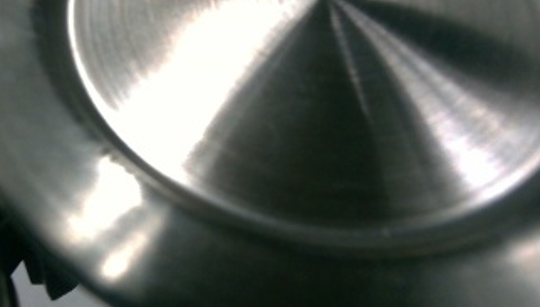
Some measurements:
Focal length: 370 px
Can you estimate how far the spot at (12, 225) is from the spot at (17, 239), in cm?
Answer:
0.3 cm.
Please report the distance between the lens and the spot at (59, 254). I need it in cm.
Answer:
7.1 cm.
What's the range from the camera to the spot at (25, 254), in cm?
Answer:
7.1 cm.
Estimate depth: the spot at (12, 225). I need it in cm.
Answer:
7.1 cm.
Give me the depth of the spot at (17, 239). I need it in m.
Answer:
0.071 m.
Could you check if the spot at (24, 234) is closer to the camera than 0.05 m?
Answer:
No.
